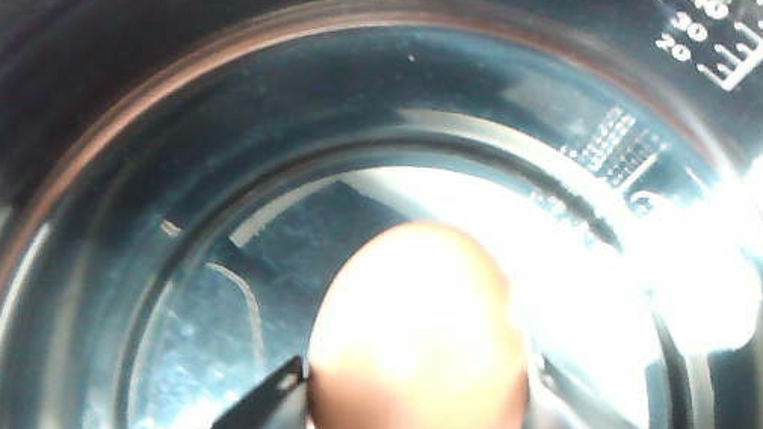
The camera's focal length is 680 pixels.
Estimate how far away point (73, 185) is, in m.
0.162
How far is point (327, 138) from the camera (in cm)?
18.9
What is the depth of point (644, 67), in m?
0.152
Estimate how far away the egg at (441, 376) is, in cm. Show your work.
True size ≈ 4.0 cm
Edge pixels: (311, 376), (526, 376)
Size in the image = 526 - 311 = 215 px
Depth = focal length * true size / size in the image = 680 * 4.0 / 215 = 12.7 cm
